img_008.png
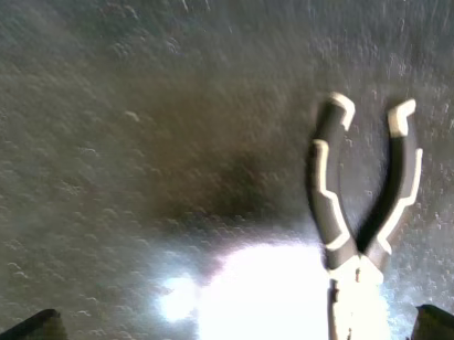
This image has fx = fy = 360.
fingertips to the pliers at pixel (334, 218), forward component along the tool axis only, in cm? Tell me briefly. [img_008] 10.9 cm.
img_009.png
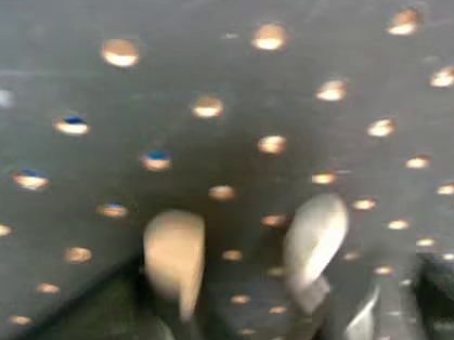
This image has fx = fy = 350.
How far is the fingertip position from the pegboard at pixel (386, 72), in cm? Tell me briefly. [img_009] 6.1 cm from the fingertips.
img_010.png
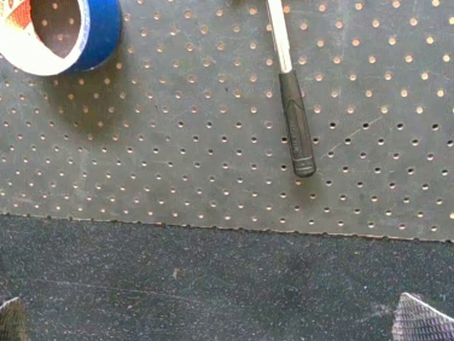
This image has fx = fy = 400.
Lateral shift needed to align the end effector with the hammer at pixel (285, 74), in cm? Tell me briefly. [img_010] 5.1 cm right, approximately.
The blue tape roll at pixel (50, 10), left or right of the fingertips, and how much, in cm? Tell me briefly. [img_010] 14.1 cm left or so.
